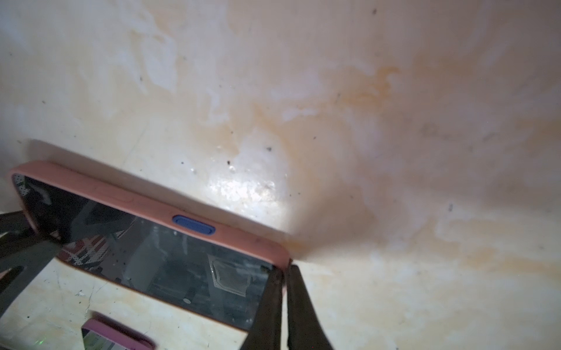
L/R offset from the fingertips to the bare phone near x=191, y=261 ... Left: 49 millimetres.
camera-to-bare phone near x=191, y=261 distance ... 106 millimetres.
